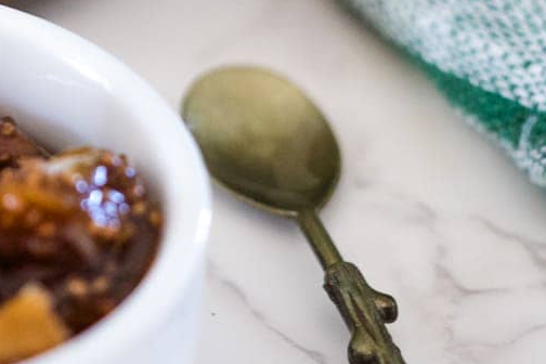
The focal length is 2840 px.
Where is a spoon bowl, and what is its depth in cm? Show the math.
Position in the image: (263, 139)
Endpoints: (195, 80), (327, 197)
Size in pixels = sqrt((327 - 195)**2 + (197 - 80)**2) = 176 px
True size ~ 2.2 cm
Depth = focal length * true size / size in pixels = 2840 * 2.2 / 176 = 35.5 cm
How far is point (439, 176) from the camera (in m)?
0.365
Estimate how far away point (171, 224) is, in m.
0.298
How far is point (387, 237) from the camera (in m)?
0.353
